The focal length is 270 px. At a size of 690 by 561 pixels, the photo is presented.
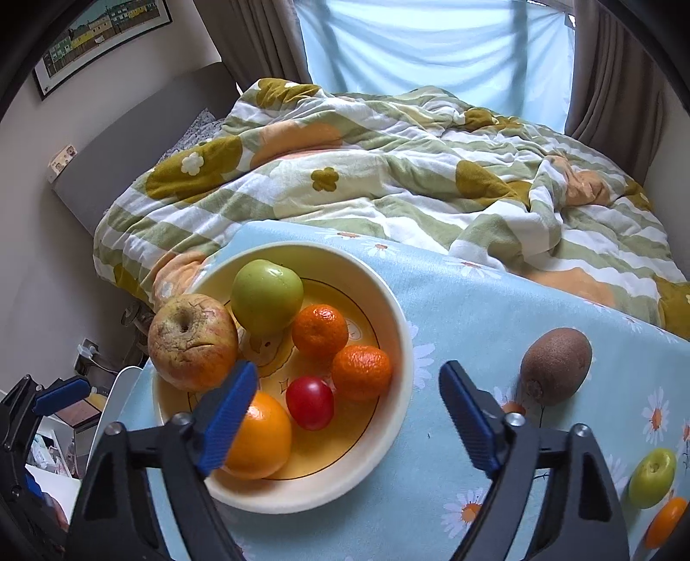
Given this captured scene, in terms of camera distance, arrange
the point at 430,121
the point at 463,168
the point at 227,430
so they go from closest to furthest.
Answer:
the point at 227,430, the point at 463,168, the point at 430,121

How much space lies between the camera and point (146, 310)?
95.7 centimetres

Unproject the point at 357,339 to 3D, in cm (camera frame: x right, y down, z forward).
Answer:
(0.9, 3.2, 18.9)

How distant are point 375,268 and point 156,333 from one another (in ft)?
0.60

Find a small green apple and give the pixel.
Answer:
[651, 477]

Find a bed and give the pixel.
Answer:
[112,143]

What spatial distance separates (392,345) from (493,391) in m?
0.08

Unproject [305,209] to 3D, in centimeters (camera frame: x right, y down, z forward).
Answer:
(-9.2, -19.6, 58.3)

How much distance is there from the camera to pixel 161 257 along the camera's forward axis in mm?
590

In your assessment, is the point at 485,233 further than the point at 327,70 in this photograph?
No

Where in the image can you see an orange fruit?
(666, 522)

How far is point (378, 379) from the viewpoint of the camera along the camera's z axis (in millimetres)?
145

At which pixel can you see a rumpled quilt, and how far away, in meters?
(388, 173), 0.552 meters

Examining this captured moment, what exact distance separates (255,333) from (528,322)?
8.46 inches

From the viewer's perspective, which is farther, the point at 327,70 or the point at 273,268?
the point at 327,70

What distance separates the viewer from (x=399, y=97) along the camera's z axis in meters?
0.83

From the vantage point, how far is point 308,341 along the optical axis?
163 millimetres

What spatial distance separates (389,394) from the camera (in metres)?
0.15

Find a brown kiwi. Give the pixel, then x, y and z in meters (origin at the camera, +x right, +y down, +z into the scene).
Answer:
[556,371], at (0.135, 0.049, 0.123)

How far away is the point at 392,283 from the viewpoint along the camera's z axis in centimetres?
21.8

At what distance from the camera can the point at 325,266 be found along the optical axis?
0.683ft

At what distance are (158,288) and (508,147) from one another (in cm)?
107.4

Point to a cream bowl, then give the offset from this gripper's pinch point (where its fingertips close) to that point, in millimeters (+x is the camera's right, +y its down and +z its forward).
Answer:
(399, 328), offset (32, -16, 29)
